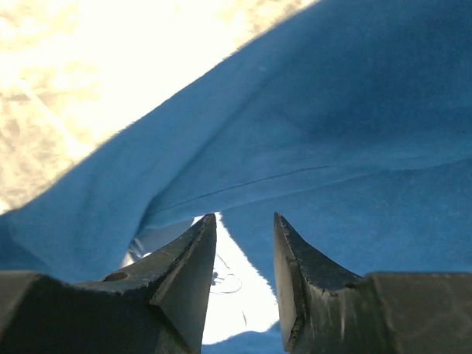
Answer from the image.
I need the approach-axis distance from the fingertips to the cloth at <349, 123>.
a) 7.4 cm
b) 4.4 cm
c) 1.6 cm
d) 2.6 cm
a
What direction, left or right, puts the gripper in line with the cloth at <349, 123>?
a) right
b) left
a
